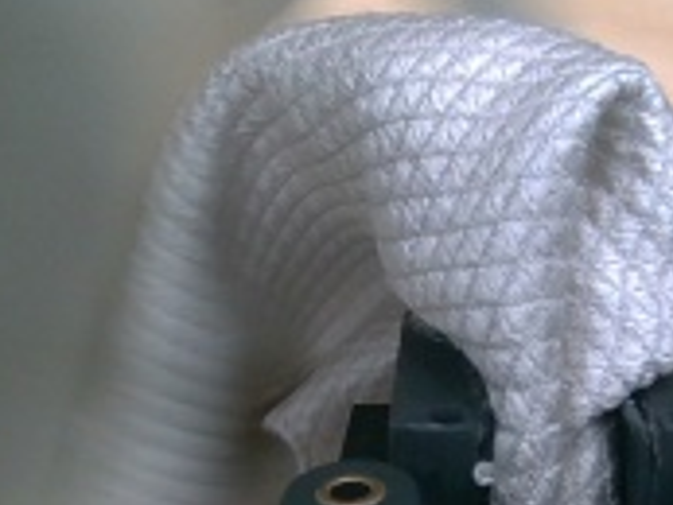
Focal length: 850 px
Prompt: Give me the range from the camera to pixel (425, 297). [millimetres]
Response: About 90 millimetres

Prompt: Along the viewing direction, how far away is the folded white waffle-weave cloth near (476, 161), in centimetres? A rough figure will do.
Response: About 9 centimetres

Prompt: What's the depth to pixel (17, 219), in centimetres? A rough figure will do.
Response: About 18 centimetres

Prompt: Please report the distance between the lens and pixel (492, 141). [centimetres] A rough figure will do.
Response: About 9 centimetres

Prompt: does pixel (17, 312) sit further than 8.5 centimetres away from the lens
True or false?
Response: True

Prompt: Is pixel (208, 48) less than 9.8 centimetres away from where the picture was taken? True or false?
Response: False

